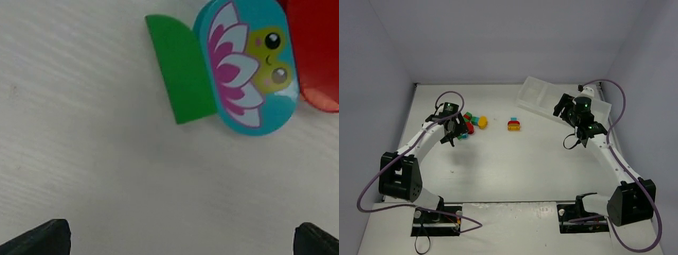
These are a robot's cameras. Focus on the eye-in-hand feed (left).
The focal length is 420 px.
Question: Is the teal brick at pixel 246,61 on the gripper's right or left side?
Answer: right

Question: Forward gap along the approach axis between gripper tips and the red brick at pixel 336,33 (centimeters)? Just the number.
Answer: 7.9

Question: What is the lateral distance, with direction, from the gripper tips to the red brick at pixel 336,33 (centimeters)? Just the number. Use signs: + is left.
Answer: -6.6

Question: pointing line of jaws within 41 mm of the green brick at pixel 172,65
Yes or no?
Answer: Yes

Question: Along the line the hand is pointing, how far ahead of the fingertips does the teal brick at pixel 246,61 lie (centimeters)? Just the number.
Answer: 7.0

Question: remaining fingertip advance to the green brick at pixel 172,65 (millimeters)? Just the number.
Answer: 66

